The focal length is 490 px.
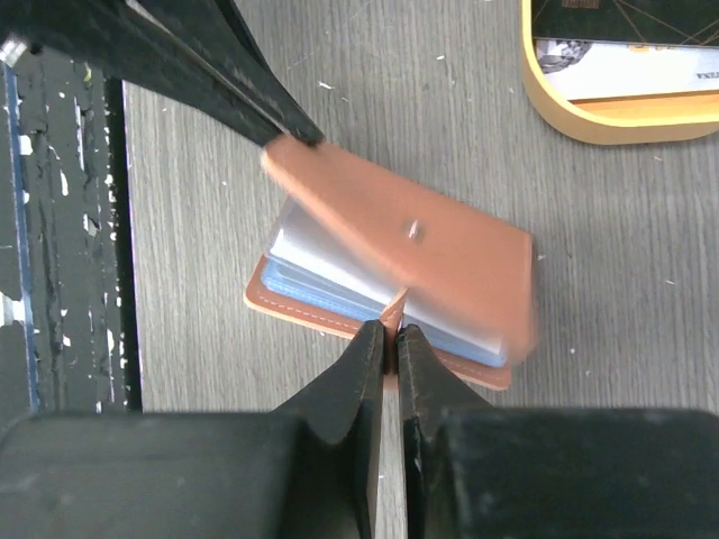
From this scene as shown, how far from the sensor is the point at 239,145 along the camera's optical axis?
10.04 inches

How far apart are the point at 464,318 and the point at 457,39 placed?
0.141m

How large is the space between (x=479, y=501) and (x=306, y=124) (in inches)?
5.63

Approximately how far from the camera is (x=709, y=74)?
0.184 meters

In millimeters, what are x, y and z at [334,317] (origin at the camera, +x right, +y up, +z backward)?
(-8, -17, -169)

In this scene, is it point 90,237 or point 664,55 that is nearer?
point 664,55

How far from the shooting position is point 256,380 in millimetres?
256

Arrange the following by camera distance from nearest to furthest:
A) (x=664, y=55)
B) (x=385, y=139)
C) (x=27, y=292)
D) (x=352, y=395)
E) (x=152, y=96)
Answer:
(x=352, y=395)
(x=664, y=55)
(x=385, y=139)
(x=152, y=96)
(x=27, y=292)

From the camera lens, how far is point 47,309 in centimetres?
28.9

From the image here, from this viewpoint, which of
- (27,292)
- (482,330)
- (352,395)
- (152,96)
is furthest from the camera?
(27,292)

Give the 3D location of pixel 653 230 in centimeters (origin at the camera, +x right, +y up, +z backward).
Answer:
(12.8, 1.7, -20.2)

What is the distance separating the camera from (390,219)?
0.536 feet

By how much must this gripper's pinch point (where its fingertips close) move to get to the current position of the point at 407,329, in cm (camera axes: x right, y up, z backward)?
(0.4, 0.3, 1.2)

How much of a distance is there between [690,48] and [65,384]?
0.353 m

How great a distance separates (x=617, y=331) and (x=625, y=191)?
62 mm

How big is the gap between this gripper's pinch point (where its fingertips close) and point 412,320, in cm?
1.2

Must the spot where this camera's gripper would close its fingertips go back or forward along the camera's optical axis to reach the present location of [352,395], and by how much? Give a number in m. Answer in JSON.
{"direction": "back", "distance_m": 0.060}

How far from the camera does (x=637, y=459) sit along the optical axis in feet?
0.101

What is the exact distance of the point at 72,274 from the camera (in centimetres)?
28.4

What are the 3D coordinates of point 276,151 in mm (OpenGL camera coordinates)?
(-24, 35, -145)

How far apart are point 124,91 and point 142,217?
69 mm

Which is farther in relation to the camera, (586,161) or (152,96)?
(152,96)

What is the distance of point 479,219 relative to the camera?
0.188m

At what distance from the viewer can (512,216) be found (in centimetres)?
21.8

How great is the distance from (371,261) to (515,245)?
0.223 feet

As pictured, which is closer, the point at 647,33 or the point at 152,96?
the point at 647,33

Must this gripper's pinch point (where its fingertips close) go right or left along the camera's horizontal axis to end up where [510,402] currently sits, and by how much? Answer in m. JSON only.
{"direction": "right", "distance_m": 0.061}
